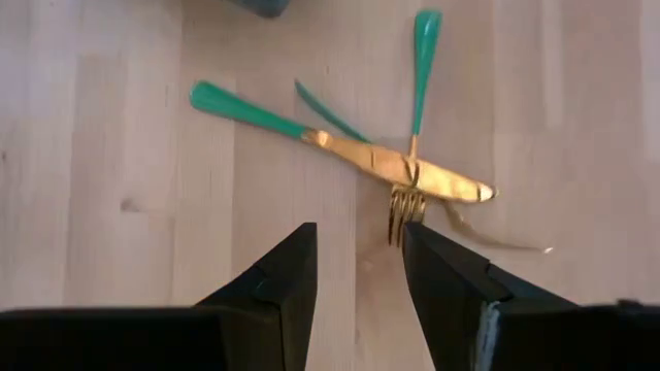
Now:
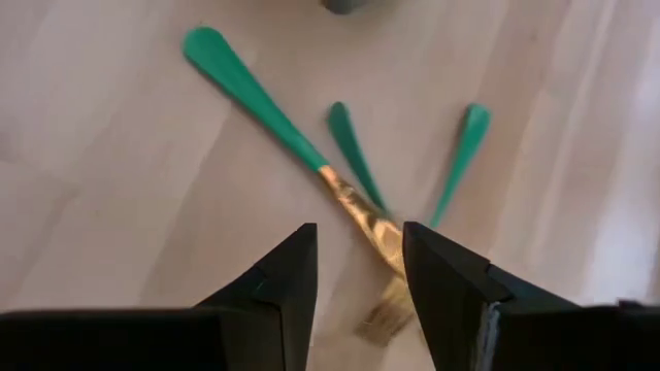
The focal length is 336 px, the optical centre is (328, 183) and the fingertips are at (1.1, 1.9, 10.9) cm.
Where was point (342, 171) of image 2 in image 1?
[325, 129]
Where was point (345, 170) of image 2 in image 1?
[325, 125]
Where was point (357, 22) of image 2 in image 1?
[290, 15]
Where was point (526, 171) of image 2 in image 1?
[506, 41]
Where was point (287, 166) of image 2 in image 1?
[285, 146]
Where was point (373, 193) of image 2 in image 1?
[354, 133]
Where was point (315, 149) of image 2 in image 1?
[297, 124]
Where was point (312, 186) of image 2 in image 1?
[308, 151]
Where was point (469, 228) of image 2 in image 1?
[461, 121]
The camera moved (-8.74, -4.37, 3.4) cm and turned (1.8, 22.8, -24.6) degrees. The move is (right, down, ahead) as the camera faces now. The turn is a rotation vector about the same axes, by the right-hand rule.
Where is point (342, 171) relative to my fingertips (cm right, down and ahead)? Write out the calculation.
In image 1: (325, 129)
Lens distortion: small
With the camera's turn undone = (325, 129) rotated by (-1.8, -22.8, 24.6) degrees = (211, 110)
Disparity in x = 211 - 342 = -131 px
Pixels from centre = 211 - 328 = -117 px
Depth = (focal length * move right - pixels from centre * move ahead) / disparity = (336 * (-8.74) - (-117) * 3.4) / (-131) = (-2936.64 - (-397.8)) / (-131) = -2538.84 / (-131) = 19.4 cm
Right of the camera = (x - centre x) * depth / focal length = (342 - 328) * 19.4 / 336 = 0.8 cm
Down from the camera = (y - centre y) * depth / focal length = (171 - 183) * 19.4 / 336 = -0.7 cm
From the fingertips = (right, down, depth) - fingertips = (0.8, -0.7, 19.4) - (1.1, 1.9, 10.9) = (-0.3, -2.6, 8.5) cm
Between the fingers? no
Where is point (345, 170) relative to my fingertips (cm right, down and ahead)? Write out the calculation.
In image 1: (325, 125)
Lens distortion: small
With the camera's turn undone = (325, 125) rotated by (-1.8, -22.8, 24.6) degrees = (213, 106)
Disparity in x = 213 - 345 = -132 px
Pixels from centre = 213 - 328 = -115 px
Depth = (focal length * move right - pixels from centre * move ahead) / disparity = (336 * (-8.74) - (-115) * 3.4) / (-132) = (-2936.64 - (-391)) / (-132) = -2545.64 / (-132) = 19.3 cm
Right of the camera = (x - centre x) * depth / focal length = (345 - 328) * 19.3 / 336 = 1.0 cm
Down from the camera = (y - centre y) * depth / focal length = (170 - 183) * 19.3 / 336 = -0.7 cm
From the fingertips = (right, down, depth) - fingertips = (1.0, -0.7, 19.3) - (1.1, 1.9, 10.9) = (-0.1, -2.6, 8.4) cm
Between the fingers? no
